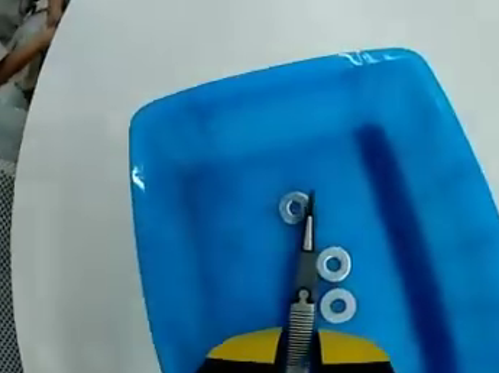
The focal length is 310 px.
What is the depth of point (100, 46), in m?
0.194
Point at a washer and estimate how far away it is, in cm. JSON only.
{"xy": [336, 275], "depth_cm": 13.1}
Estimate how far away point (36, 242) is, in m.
0.139
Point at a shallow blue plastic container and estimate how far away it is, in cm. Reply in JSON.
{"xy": [357, 129], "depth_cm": 15.4}
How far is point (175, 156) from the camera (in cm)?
13.1
